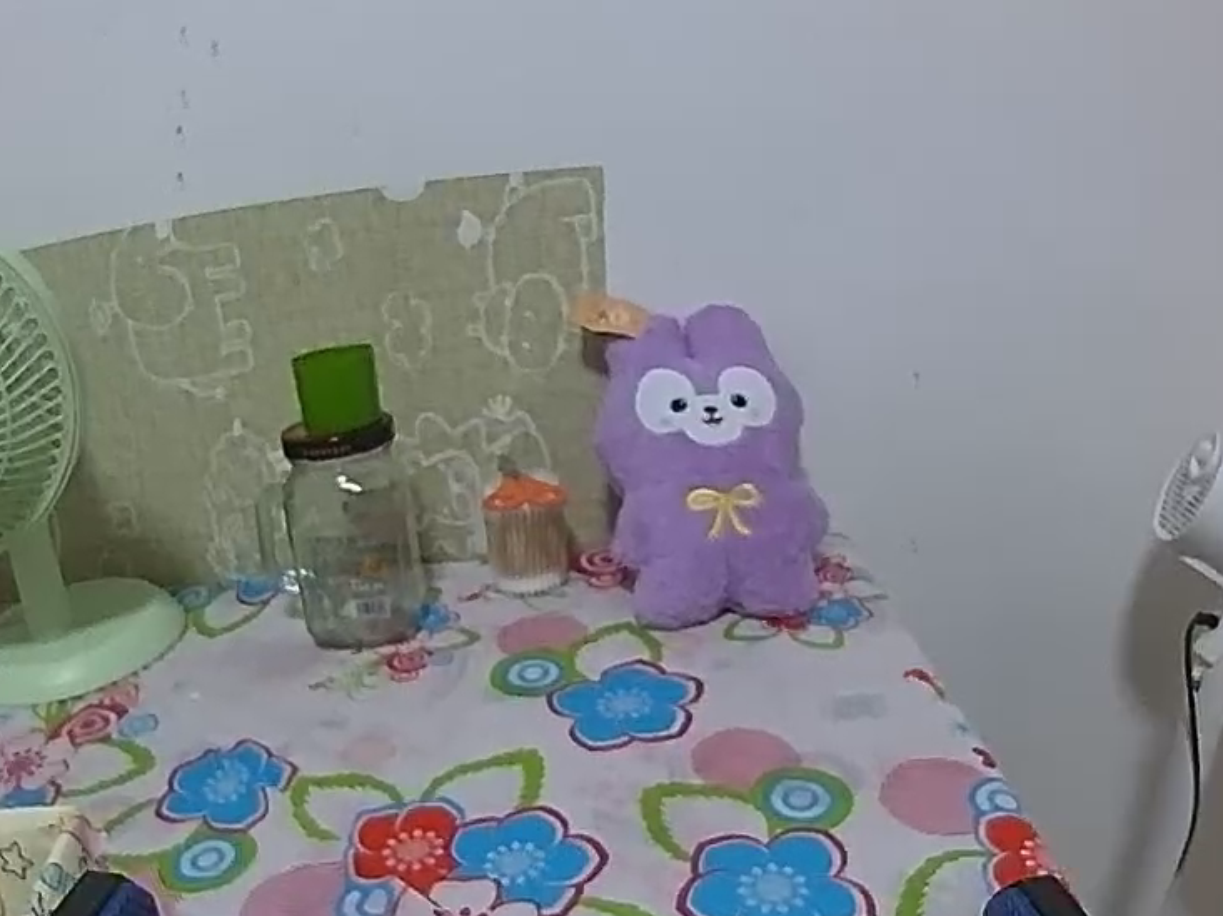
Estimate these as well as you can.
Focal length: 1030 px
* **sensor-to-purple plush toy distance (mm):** 624
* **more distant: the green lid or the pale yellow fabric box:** green lid
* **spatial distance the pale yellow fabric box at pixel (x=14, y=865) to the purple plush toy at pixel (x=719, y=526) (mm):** 440
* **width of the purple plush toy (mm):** 120
